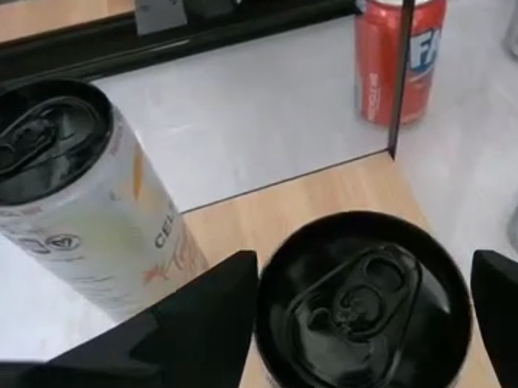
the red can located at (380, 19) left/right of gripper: right
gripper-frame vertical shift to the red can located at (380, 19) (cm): up by 6
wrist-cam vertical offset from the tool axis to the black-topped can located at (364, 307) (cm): down by 1
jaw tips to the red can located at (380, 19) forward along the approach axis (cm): 25
